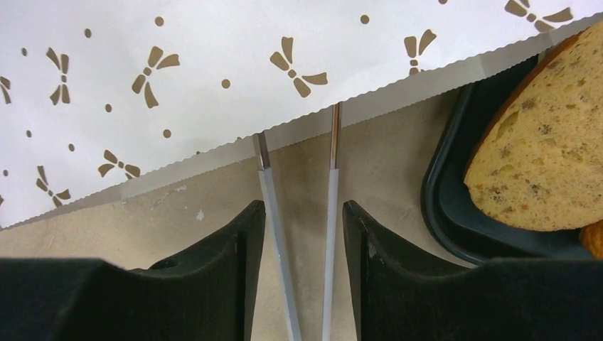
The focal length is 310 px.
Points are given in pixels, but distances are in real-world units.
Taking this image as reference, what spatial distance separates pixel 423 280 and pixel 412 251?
40 mm

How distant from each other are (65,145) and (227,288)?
0.281 ft

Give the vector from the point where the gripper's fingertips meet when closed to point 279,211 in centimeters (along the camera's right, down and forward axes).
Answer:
(-1.7, 0.8, 5.0)

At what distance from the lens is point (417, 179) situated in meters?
0.193

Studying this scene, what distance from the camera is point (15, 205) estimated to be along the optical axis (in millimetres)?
119

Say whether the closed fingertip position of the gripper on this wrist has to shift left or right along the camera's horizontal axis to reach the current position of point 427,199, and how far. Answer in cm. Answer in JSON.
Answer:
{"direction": "right", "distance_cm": 6.9}

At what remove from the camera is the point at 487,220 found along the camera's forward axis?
0.622 ft

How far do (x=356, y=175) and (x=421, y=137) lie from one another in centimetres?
4.7

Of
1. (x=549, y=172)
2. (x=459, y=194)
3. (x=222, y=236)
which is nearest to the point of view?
(x=222, y=236)

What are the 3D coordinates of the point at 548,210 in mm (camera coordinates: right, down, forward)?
(128, 19, 160)

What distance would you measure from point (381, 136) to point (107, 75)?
0.476 feet

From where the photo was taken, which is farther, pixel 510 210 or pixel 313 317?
pixel 313 317

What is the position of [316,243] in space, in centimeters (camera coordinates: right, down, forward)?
(0.6, 4.5, 20.0)

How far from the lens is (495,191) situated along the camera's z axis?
16.6 centimetres

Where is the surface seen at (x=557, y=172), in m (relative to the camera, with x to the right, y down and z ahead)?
(0.125, -0.001, 0.151)

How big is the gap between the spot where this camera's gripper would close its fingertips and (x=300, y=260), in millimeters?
66

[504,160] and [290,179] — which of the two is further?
[290,179]

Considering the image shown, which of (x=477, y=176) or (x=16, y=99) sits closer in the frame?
(x=16, y=99)

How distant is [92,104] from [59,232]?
0.156 meters

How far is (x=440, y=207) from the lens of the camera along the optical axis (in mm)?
188

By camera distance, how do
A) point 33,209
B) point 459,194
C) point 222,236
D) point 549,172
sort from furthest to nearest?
point 459,194, point 549,172, point 33,209, point 222,236

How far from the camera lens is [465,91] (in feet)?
0.551

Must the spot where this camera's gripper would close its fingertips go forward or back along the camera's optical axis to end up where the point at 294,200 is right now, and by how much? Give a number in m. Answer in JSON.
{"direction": "forward", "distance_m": 0.049}

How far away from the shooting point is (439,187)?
0.611 ft

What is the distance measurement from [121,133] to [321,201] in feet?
0.398

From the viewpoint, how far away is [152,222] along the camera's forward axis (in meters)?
0.205

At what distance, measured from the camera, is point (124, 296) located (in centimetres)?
4.0
